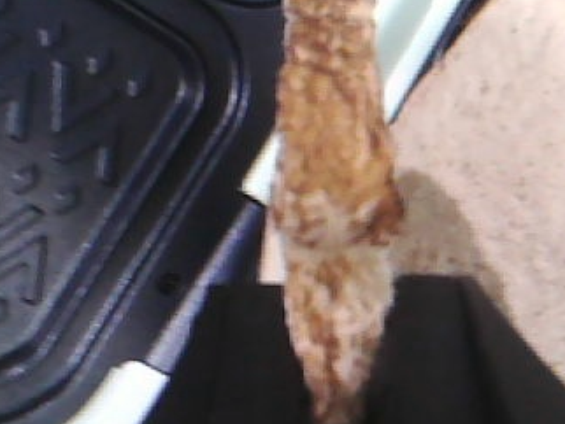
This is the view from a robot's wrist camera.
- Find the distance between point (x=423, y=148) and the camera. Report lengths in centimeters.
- Looks like 19.4 cm.
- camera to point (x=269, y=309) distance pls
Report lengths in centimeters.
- The depth is 11.3 cm.
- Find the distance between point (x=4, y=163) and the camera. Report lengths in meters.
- It's roughly 0.209 m from the lens.
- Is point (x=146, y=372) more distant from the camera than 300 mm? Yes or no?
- No.
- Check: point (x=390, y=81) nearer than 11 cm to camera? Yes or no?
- No.
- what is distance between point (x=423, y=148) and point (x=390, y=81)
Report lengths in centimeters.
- The distance is about 4.4 cm.
